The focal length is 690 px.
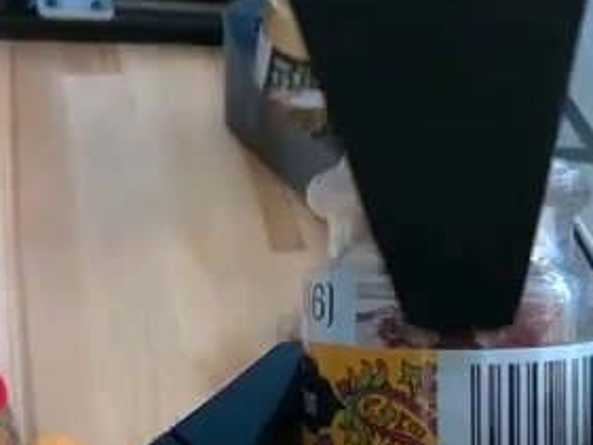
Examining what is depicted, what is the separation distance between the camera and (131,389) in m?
0.366

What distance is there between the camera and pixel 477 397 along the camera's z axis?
0.075m

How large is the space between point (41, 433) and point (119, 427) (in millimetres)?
35

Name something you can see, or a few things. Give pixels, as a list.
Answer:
- patterned band [454,437]

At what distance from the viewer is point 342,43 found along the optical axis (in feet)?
0.207

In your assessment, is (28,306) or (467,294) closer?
(467,294)

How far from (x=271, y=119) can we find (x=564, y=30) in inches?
15.50

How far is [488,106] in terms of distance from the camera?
0.206ft

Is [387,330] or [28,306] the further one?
[28,306]

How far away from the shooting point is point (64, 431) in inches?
13.64

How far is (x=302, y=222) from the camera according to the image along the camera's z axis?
1.511ft

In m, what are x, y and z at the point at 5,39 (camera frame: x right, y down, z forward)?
(-0.201, -0.128, 0.519)

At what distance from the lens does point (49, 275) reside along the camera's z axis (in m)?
0.402

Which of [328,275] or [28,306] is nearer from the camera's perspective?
[328,275]

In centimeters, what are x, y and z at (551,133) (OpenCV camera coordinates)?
(2.4, -0.8, 6.3)

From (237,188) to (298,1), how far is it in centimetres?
40.8

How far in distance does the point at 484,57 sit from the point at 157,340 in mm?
347

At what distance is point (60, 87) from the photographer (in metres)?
0.500
